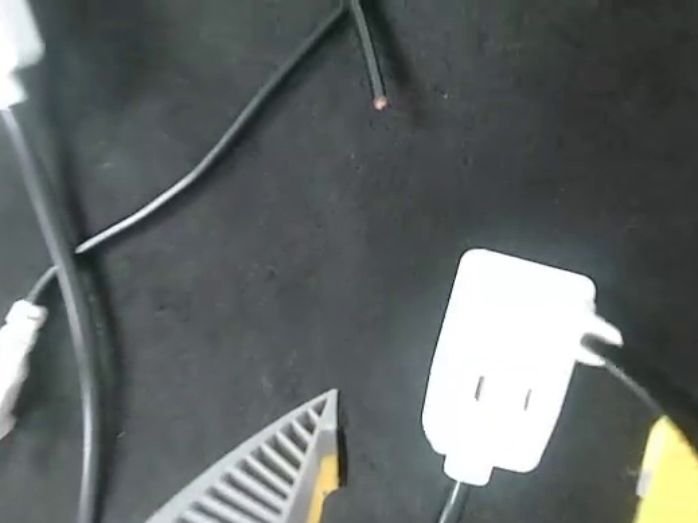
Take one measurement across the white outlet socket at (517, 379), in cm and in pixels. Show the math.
Physical size ≈ 4.9 cm
Edges: (494, 468), (548, 266)
Size in the image = √((548 - 494)² + (468 - 266)²) = 209 px
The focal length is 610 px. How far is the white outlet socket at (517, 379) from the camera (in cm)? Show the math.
Depth = focal length × physical size / size in the image = 610 × 4.9 / 209 = 14.3 cm
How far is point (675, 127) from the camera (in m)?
0.15
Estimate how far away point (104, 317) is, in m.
0.17
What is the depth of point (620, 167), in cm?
15.6
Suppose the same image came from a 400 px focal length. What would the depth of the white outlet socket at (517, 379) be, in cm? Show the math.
Depth = focal length × physical size / size in the image = 400 × 4.9 / 209 = 9.4 cm
